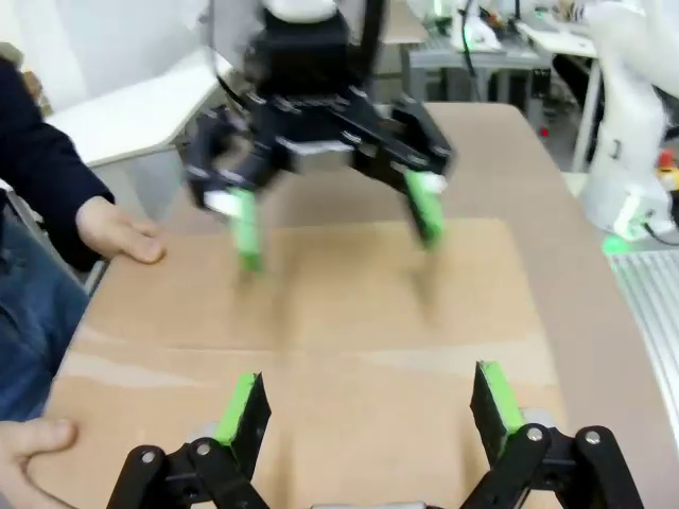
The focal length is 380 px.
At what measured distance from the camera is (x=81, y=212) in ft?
1.064

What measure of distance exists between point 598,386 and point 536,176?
0.325 m

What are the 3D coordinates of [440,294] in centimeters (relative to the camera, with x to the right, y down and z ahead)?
(6.6, 2.2, 24.5)

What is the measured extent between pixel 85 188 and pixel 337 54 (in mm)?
299

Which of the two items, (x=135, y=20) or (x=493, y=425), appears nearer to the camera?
(x=493, y=425)

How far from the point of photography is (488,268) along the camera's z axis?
0.253 metres

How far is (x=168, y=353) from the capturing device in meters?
0.239

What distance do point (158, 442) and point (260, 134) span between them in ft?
0.628

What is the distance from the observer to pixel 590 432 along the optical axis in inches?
3.30

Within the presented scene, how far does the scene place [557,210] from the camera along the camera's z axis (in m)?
0.443

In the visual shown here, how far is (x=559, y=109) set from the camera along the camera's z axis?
7.292 ft

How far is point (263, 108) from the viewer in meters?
0.219

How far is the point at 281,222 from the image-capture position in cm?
48.1

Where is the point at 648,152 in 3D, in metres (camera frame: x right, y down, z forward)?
(0.506, -0.177, 0.465)

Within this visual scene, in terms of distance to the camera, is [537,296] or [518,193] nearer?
[537,296]

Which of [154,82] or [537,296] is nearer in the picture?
[537,296]

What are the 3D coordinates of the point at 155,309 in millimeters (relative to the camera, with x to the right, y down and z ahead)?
(-139, 37, 268)

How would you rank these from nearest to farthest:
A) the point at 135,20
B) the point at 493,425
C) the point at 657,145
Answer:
the point at 493,425 → the point at 657,145 → the point at 135,20

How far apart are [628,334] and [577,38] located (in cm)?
174.0

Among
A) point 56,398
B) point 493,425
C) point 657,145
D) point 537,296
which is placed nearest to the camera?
point 493,425

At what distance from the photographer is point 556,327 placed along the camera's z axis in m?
0.328

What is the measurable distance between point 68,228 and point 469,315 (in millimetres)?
385

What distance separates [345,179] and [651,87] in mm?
517
